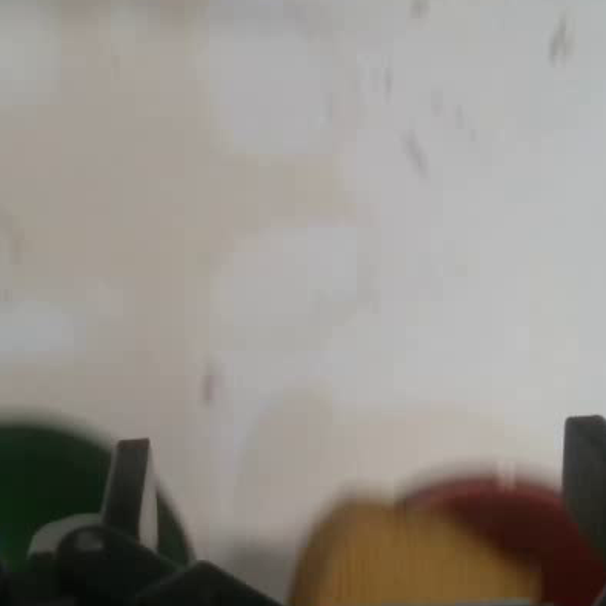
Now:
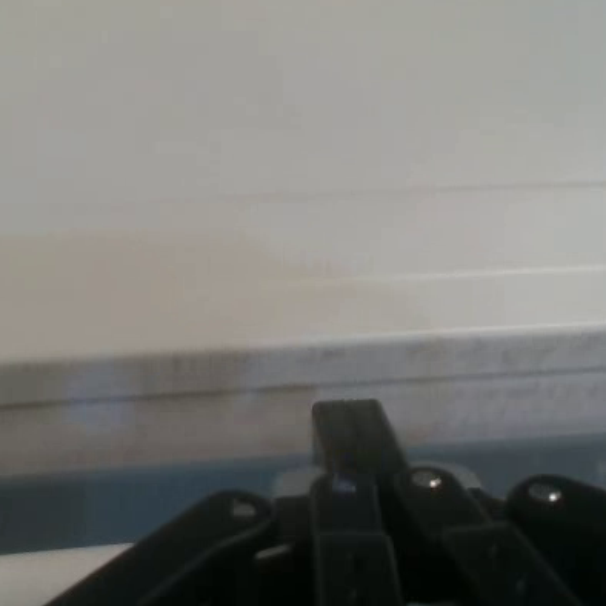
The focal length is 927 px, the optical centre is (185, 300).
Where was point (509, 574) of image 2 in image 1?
on the gripper
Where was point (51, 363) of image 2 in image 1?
out of view
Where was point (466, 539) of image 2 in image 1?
on the gripper
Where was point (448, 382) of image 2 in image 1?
out of view
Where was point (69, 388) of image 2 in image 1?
out of view
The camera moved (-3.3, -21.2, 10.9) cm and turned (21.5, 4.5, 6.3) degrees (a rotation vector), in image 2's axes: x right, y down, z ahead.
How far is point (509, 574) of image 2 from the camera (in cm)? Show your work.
Match in image 1: it moves with the camera, so can't triangulate
Depth ≈ 10.9 cm
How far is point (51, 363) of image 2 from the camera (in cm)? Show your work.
Match in image 1: out of view, so can't triangulate
Depth ≈ 21.3 cm
